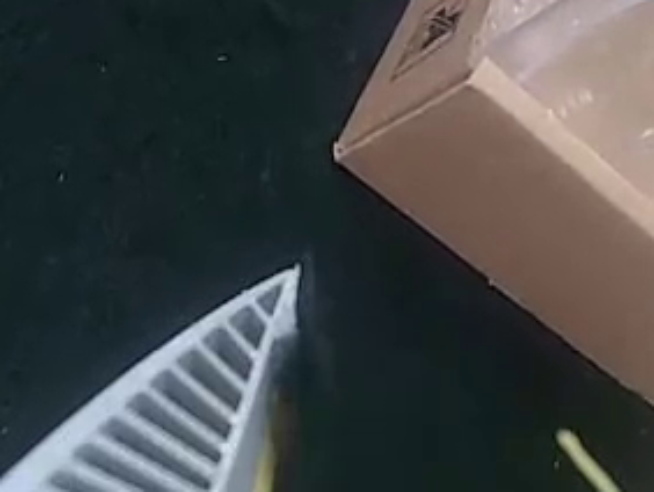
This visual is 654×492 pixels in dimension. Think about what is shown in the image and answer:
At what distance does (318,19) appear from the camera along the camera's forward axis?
253mm

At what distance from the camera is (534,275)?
0.796 feet

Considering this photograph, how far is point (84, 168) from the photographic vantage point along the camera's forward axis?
8.35 inches

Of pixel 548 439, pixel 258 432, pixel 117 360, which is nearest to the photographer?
pixel 258 432

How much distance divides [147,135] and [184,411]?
12.2 centimetres

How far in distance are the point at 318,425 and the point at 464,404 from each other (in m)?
0.04

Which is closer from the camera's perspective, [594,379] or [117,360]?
[117,360]

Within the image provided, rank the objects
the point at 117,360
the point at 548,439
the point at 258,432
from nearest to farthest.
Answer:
the point at 258,432, the point at 117,360, the point at 548,439

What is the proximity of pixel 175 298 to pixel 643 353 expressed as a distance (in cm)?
11.4

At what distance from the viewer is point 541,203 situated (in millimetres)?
219

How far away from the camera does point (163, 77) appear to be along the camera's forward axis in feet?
0.74

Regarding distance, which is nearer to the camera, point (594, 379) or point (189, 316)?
point (189, 316)

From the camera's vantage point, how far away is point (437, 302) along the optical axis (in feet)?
0.81

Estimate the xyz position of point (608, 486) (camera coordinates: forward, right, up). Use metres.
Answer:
(0.257, 0.068, -0.058)

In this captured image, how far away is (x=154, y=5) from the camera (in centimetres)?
23.1

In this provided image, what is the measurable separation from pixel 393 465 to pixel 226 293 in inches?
2.02

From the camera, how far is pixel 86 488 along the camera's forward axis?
3.82 inches

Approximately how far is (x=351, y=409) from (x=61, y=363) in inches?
2.41

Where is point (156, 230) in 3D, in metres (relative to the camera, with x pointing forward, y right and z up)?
(0.216, -0.034, 0.003)

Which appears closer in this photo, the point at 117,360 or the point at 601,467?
the point at 117,360

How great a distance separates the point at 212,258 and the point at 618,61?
151mm

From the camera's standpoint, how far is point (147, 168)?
8.62 inches

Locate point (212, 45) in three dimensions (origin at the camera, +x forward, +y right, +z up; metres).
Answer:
(0.235, -0.026, 0.045)
